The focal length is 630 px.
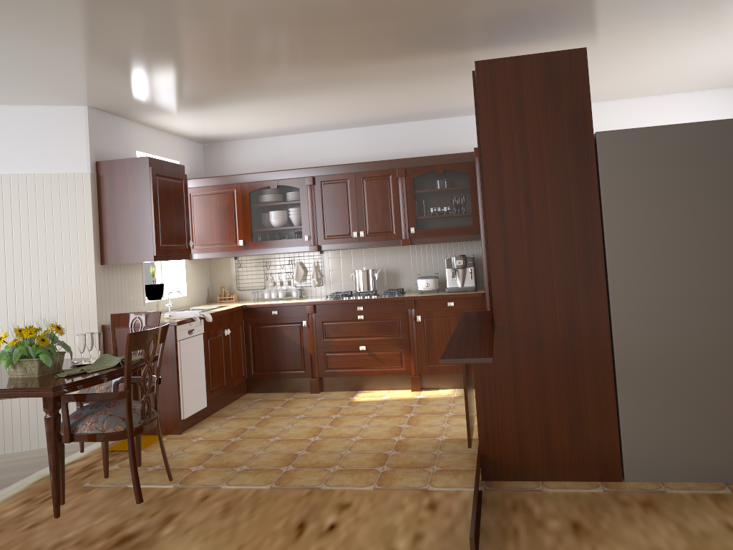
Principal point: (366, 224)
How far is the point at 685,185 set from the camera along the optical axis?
10.2 ft

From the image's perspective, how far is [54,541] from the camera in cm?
291

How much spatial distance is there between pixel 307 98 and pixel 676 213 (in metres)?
2.85

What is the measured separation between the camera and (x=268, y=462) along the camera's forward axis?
3.80 meters

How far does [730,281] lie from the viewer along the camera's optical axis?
121 inches

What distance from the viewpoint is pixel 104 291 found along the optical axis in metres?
4.76

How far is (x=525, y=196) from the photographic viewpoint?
3270mm

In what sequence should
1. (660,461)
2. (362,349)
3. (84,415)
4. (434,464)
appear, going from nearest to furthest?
1. (84,415)
2. (660,461)
3. (434,464)
4. (362,349)

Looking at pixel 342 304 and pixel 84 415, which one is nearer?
pixel 84 415

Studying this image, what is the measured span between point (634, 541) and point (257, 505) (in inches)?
68.9

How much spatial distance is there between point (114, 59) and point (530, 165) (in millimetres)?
2448

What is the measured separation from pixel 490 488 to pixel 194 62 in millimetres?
2933

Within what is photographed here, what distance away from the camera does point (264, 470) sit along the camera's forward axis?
367 centimetres

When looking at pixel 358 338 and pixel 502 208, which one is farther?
pixel 358 338

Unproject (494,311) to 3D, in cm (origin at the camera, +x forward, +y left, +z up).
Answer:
(329, -67, -45)

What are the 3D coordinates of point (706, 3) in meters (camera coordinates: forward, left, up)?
(3.43, -1.85, 1.20)

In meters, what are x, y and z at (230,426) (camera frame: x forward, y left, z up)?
(4.68, 1.00, -1.49)

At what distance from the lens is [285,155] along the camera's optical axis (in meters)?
6.37

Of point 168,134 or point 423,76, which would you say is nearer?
point 423,76

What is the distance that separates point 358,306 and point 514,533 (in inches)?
119

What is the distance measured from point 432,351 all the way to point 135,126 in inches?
125

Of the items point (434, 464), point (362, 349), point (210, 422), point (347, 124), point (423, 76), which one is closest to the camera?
point (434, 464)

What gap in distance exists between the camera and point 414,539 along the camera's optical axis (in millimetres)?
2688
